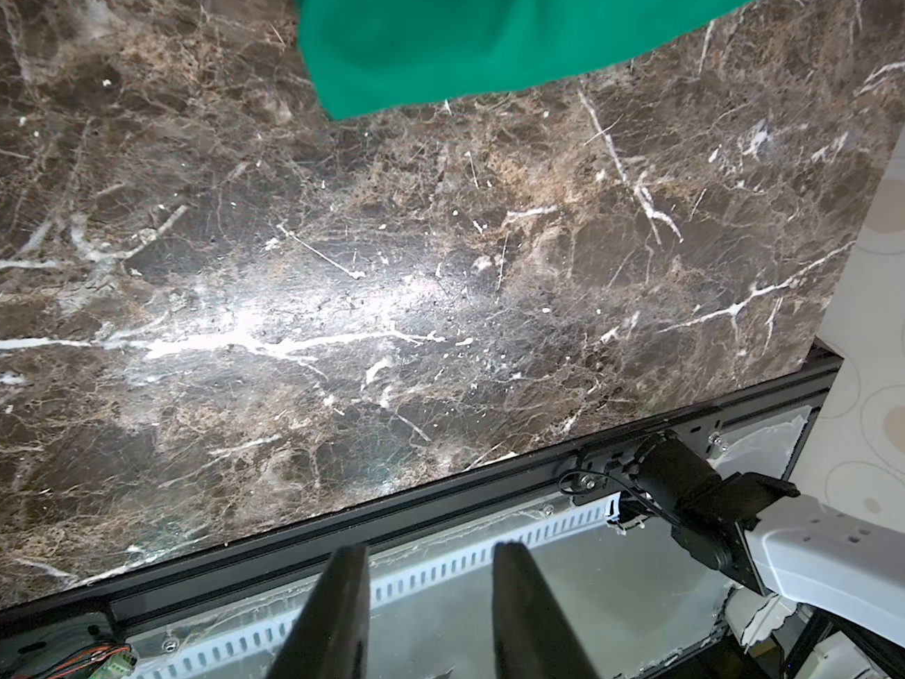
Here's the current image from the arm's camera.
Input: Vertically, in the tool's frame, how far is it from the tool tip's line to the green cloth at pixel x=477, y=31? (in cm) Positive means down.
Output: -9.7
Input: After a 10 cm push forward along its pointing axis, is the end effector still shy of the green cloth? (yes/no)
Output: yes
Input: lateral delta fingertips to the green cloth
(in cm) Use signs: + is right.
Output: 2.7
